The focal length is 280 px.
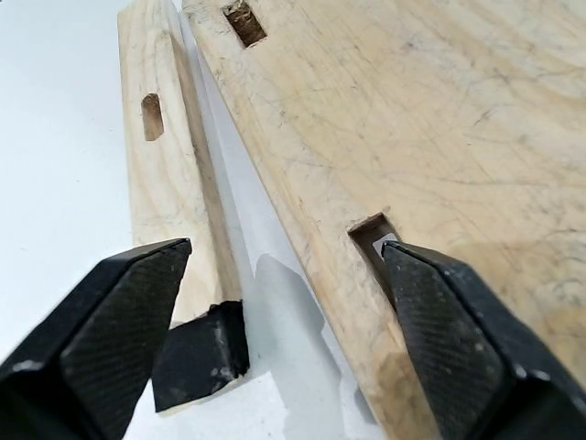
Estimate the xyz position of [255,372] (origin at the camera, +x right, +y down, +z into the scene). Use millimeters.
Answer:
(-16, 58, 116)

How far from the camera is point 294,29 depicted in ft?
0.509

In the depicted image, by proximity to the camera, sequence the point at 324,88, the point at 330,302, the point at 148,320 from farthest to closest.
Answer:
the point at 324,88 → the point at 330,302 → the point at 148,320

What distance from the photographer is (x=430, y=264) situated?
0.232 feet

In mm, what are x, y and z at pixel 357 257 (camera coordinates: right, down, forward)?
(25, 9, 105)

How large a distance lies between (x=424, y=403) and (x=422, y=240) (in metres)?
0.053

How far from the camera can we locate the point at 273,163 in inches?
4.68

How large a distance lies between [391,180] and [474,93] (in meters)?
0.052

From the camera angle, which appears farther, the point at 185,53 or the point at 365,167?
the point at 185,53

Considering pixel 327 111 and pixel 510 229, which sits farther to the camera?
pixel 327 111

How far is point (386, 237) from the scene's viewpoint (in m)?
0.109

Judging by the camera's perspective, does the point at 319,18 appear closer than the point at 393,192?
No

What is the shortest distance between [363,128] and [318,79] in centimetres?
3.9

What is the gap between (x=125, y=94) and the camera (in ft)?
0.562

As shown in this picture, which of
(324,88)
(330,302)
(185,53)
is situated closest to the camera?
(330,302)

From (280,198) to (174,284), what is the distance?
5.1 cm

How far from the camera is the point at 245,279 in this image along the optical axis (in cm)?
13.5

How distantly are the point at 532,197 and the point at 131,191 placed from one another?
0.175 metres

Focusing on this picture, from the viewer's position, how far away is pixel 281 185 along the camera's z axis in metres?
0.115

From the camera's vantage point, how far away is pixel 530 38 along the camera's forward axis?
4.73 inches

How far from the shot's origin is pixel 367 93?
0.133 m

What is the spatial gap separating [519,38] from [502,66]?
0.058ft

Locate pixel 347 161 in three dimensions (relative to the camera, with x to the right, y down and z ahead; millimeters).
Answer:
(22, -29, 111)
